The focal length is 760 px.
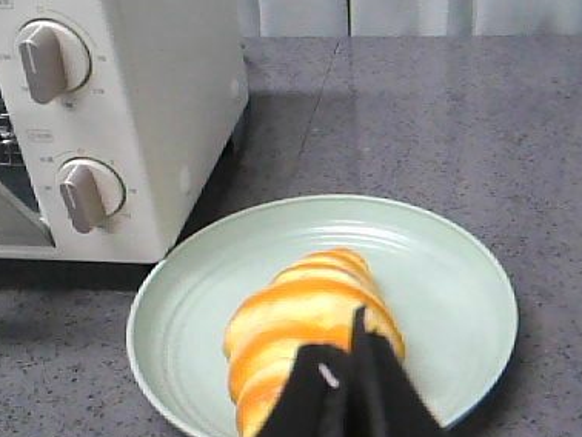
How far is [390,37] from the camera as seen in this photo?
0.74 m

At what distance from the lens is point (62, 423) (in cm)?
37.6

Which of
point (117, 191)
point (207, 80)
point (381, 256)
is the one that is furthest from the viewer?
point (207, 80)

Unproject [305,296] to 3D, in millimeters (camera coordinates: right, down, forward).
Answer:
(7, 34, 336)

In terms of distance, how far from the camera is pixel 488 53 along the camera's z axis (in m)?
0.69

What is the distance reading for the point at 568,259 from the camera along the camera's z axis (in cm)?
44.0

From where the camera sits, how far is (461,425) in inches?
13.81

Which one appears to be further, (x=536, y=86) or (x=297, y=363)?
(x=536, y=86)

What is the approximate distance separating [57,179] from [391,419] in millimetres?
340

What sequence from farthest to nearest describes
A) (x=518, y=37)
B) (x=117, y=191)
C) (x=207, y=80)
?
(x=518, y=37) → (x=207, y=80) → (x=117, y=191)

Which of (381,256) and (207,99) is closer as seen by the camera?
(381,256)

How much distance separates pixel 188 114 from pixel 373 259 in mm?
139

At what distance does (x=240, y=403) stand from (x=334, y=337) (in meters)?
0.05

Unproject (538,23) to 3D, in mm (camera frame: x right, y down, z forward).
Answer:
(236, -186, 711)

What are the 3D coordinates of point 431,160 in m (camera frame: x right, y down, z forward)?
(0.102, -0.042, 0.544)

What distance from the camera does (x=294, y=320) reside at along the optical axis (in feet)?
1.08

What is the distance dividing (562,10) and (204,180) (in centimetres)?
41.9

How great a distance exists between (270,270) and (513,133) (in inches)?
9.36

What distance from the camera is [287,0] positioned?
2.424ft

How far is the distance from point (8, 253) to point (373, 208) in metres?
0.21

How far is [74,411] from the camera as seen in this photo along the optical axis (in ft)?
1.25

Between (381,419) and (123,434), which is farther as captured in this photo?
(123,434)

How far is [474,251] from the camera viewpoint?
413 millimetres
